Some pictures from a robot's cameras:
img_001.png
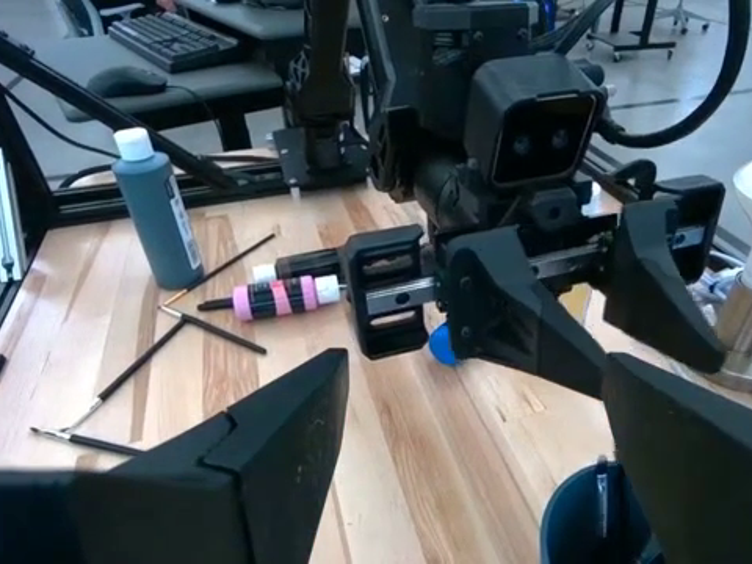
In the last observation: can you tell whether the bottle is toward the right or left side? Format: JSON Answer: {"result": "left"}
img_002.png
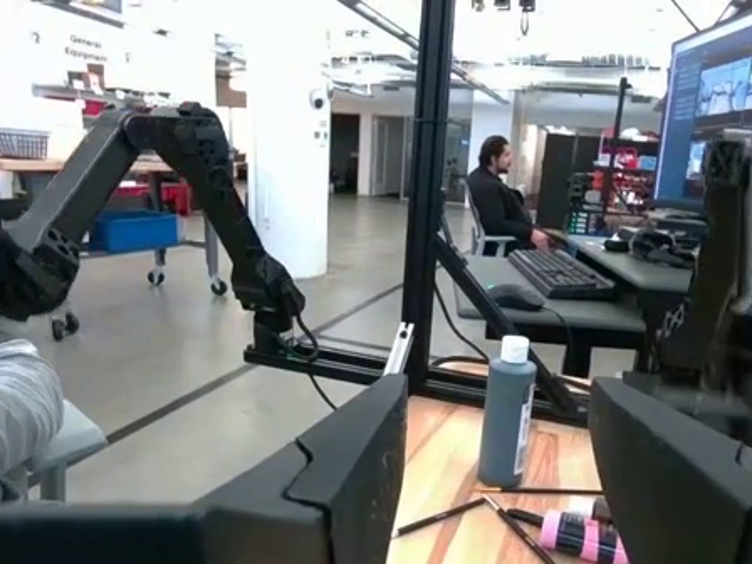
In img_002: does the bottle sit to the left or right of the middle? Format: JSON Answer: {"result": "right"}
